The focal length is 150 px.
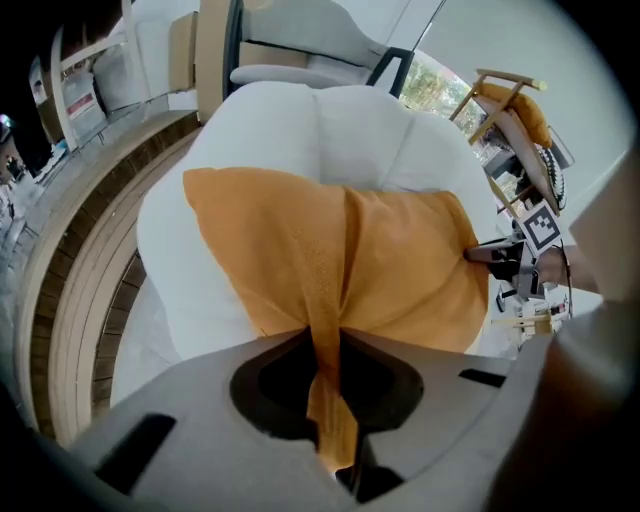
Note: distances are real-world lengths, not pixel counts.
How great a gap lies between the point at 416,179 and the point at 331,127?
25.1 cm

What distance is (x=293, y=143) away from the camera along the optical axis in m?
0.20

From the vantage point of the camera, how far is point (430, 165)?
0.999ft

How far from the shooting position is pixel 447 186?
324mm

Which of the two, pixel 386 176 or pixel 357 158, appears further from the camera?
pixel 386 176

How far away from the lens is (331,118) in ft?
0.73

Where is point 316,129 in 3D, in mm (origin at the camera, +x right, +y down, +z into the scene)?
(-7, -225, 219)

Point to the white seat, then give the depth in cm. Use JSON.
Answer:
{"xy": [330, 130], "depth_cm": 23.5}

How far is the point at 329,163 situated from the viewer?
0.28m

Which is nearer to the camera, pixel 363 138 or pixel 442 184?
pixel 363 138

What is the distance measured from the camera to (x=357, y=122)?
0.23m

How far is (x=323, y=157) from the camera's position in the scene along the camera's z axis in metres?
0.27

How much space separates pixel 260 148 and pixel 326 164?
140 millimetres

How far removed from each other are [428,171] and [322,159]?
282mm

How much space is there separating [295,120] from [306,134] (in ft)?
0.10

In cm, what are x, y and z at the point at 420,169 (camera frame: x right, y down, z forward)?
(25.6, -22.4, 31.4)

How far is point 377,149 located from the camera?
0.28 metres

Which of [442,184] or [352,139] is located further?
[442,184]

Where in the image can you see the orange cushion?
(330,290)
